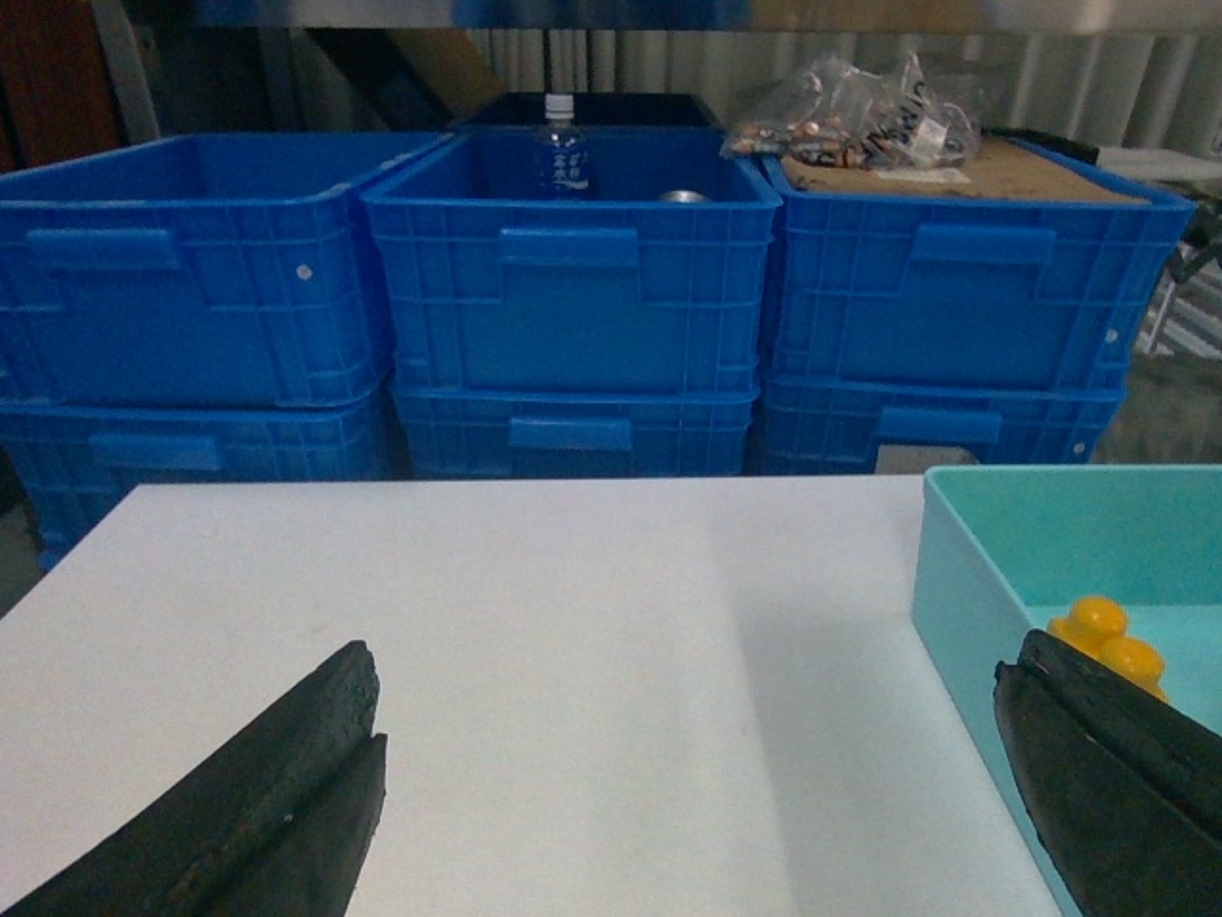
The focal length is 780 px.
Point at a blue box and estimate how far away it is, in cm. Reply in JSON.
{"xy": [621, 291], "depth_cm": 59.9}
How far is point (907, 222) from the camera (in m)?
0.605
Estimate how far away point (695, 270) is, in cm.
59.1
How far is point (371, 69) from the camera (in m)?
1.292
